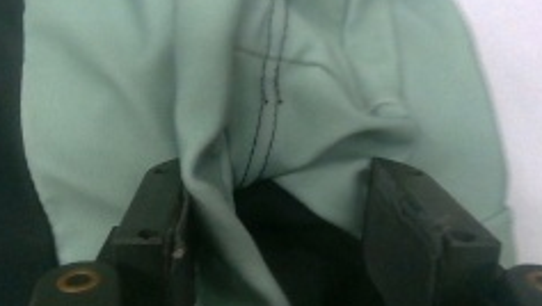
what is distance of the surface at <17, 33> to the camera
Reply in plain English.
Relative to the camera, the surface at <17, 33> sits at a depth of 15.3 centimetres.
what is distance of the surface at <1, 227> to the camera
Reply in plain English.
Relative to the camera, the surface at <1, 227> sits at a depth of 13.5 centimetres.
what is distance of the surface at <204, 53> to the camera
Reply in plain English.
Relative to the camera, the surface at <204, 53> sits at a depth of 9.8 centimetres.
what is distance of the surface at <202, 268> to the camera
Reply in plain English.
Relative to the camera, the surface at <202, 268> sits at a depth of 9.5 centimetres.
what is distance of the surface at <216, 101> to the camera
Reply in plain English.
Relative to the camera, the surface at <216, 101> sits at a depth of 9.7 centimetres.
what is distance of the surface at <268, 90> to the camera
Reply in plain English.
Relative to the camera, the surface at <268, 90> sits at a depth of 11.0 centimetres.
